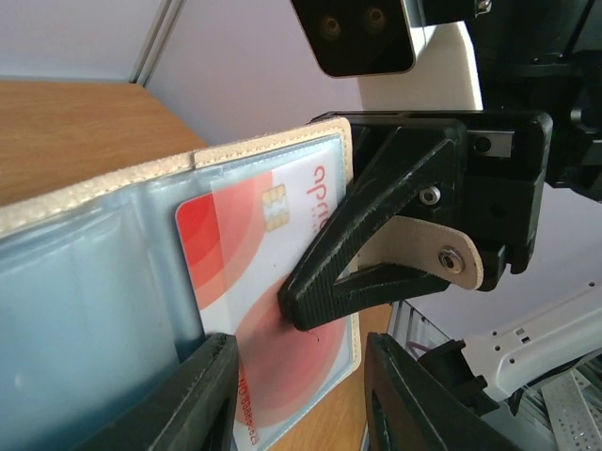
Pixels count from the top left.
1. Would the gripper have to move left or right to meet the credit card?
left
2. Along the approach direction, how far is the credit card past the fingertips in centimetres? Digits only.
1.2
